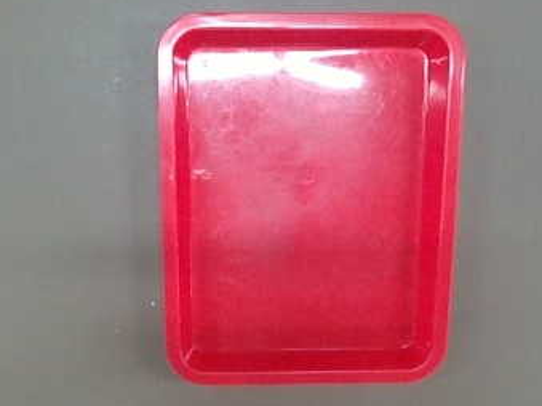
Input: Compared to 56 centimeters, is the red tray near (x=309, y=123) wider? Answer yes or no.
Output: no
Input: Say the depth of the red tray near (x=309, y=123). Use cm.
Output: 56.4 centimeters
